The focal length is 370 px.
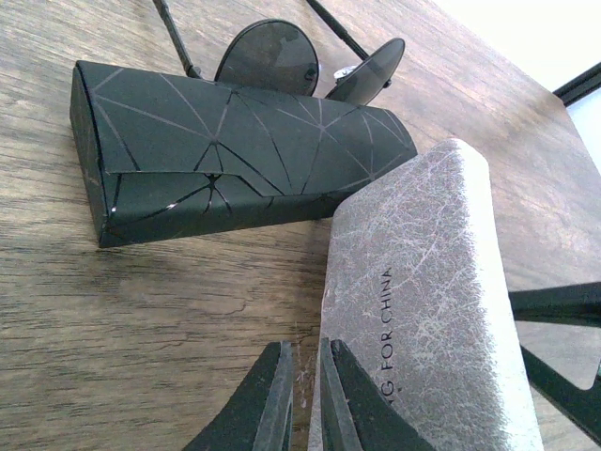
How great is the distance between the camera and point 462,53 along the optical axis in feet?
1.488

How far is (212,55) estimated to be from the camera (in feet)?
0.646

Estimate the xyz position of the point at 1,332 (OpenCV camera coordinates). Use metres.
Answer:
(-0.085, 0.029, 0.102)

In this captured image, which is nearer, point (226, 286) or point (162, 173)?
point (162, 173)

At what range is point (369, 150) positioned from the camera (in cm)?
17.9

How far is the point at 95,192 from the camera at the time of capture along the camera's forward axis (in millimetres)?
113

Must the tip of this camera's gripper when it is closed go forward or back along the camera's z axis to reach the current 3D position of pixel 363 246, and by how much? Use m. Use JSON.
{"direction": "forward", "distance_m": 0.041}

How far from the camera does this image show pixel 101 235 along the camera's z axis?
11.6 centimetres

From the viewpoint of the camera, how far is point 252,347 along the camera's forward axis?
142 mm

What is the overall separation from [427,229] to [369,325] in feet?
0.116

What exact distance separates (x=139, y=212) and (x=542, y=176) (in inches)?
18.18

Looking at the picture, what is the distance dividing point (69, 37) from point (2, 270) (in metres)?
0.103

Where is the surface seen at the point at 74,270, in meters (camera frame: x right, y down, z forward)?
(-0.074, 0.013, 0.118)

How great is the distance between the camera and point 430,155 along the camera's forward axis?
4.99 inches

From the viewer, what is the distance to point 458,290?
98 mm

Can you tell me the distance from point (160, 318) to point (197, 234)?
0.115 feet

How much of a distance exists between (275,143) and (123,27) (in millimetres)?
99

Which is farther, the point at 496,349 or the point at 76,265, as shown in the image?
the point at 76,265

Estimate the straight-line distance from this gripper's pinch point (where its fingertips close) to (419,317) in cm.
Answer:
3.5

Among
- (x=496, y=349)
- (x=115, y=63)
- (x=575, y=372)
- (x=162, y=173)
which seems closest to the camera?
(x=496, y=349)

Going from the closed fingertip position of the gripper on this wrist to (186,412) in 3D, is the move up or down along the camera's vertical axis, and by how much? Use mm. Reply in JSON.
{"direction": "down", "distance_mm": 26}

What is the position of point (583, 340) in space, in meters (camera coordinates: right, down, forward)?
(0.239, 0.096, 0.312)

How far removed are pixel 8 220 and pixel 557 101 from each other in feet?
2.622

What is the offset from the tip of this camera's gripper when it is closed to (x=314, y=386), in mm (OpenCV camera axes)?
(3, 30, 55)

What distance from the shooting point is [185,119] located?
0.402 feet

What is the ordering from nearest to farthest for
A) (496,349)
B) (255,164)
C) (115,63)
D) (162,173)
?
1. (496,349)
2. (162,173)
3. (255,164)
4. (115,63)

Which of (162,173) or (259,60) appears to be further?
(259,60)
